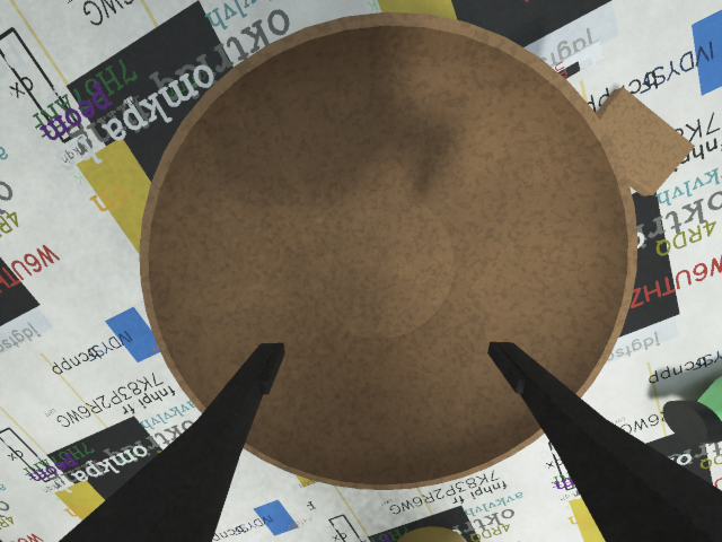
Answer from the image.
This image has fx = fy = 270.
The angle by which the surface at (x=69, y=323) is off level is 0°.
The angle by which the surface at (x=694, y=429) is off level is 90°.
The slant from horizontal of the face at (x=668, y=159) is 0°.
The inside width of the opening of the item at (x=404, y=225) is 242 mm.
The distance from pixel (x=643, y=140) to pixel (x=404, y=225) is 172 mm.
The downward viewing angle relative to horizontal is 75°.
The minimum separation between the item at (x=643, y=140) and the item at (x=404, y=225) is 70 mm.
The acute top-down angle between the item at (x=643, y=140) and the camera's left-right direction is 31°.
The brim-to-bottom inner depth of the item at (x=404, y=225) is 75 mm.
